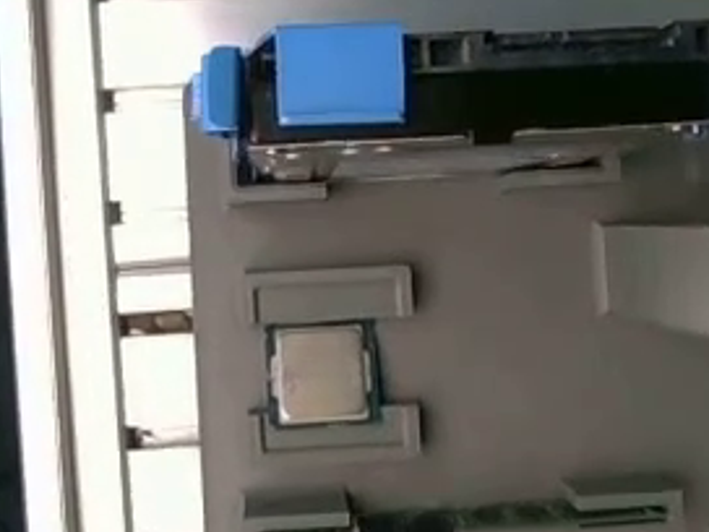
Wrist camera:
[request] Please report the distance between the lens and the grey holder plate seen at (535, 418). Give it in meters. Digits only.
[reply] 0.369
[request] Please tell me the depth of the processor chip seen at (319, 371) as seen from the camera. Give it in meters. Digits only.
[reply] 0.355
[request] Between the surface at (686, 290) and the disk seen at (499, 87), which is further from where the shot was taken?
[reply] surface at (686, 290)
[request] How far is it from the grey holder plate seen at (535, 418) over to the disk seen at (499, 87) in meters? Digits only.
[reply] 0.183
